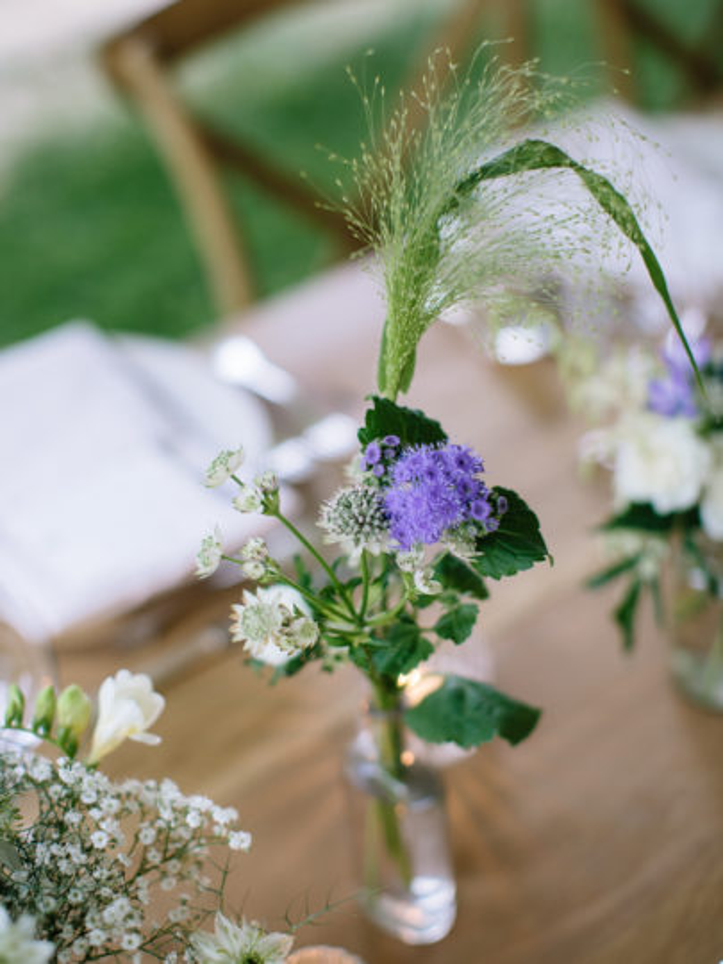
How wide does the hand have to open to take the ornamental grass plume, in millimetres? The width of the ornamental grass plume is 109 mm.
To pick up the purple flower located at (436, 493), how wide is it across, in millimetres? Width-wise, the purple flower located at (436, 493) comes in at 43 mm.
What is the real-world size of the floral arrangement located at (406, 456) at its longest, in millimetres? Taking its longest dimension, the floral arrangement located at (406, 456) measures about 357 mm.
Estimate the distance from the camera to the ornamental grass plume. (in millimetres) Relative to the camera, the ornamental grass plume sits at a depth of 625 mm.
